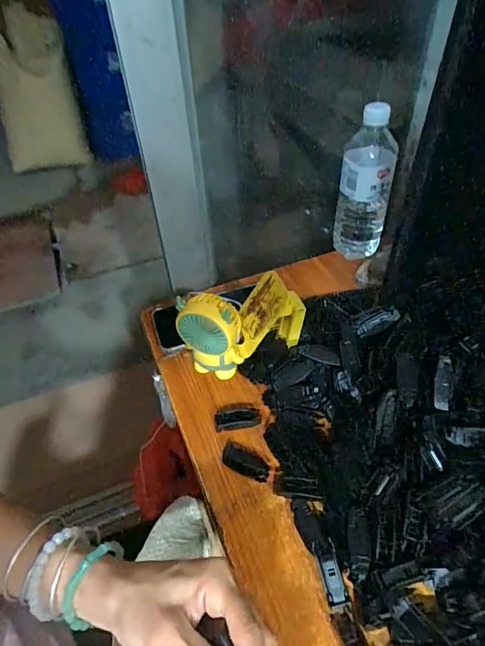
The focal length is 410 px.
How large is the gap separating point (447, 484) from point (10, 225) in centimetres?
206.0

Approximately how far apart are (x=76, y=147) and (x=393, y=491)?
2195 mm

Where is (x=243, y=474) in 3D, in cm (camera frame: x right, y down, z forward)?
(0.1, 14.9, 40.2)

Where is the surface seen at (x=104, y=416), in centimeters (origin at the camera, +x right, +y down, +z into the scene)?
(-39.5, 26.9, 117.0)

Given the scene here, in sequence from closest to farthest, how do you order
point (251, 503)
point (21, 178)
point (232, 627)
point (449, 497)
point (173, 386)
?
point (232, 627), point (449, 497), point (251, 503), point (173, 386), point (21, 178)

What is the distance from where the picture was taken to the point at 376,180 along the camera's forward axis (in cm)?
54.7

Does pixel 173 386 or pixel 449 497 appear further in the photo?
pixel 173 386

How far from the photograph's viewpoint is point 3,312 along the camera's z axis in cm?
155.2

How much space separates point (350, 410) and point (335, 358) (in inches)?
2.50

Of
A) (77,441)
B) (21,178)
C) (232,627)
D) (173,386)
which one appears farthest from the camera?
(21,178)

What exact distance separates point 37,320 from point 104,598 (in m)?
1.45

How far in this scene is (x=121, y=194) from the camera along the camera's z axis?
1.83m

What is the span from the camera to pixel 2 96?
6.663 ft

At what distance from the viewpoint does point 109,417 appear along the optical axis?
1.17 m

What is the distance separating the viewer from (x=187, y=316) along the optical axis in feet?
1.40

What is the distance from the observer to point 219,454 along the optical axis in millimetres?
418

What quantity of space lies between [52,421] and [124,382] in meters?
0.23

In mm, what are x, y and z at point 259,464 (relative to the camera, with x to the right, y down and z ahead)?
(17, 141, 406)

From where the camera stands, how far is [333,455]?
1.263 ft

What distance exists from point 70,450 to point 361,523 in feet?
3.10

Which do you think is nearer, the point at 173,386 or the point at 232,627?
the point at 232,627

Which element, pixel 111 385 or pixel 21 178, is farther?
pixel 21 178

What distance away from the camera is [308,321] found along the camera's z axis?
1.659 ft
